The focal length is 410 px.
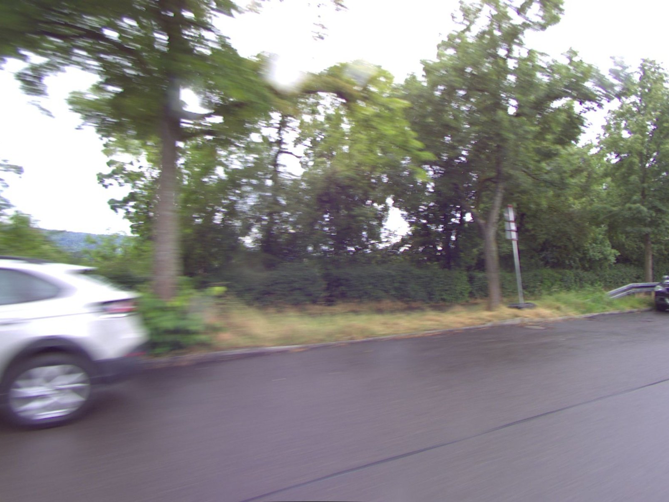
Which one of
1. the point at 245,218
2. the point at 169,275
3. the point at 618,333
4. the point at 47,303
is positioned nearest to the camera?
the point at 47,303

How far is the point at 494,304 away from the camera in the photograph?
37.1 ft

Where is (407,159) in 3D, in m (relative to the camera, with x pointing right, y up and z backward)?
(1.69, 2.04, -9.64)

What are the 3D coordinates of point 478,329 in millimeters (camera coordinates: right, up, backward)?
(3207, -1690, -9320)

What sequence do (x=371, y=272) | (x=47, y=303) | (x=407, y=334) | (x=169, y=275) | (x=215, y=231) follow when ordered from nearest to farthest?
(x=47, y=303) < (x=169, y=275) < (x=407, y=334) < (x=215, y=231) < (x=371, y=272)

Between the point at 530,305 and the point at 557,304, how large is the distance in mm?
920

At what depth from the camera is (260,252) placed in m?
12.5

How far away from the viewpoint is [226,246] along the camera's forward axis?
10.6m

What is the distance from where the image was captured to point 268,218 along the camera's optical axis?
1137 cm

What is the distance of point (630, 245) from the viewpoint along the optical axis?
23.6 metres

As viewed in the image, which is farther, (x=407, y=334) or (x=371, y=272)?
(x=371, y=272)

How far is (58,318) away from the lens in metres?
3.65

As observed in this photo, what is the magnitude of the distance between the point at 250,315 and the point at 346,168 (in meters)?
5.00

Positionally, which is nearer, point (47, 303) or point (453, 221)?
point (47, 303)

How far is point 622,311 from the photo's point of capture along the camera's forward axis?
13316 millimetres

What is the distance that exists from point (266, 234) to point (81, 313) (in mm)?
9997

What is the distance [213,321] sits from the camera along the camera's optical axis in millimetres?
6673

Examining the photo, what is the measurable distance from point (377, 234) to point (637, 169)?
35.1 feet

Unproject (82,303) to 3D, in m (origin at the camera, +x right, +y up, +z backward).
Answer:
(-2.43, -0.48, -3.86)

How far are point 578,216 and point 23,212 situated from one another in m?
20.8

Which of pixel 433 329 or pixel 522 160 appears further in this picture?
pixel 522 160

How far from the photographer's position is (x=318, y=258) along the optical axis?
13.8 m

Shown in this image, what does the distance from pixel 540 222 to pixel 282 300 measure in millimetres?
11576
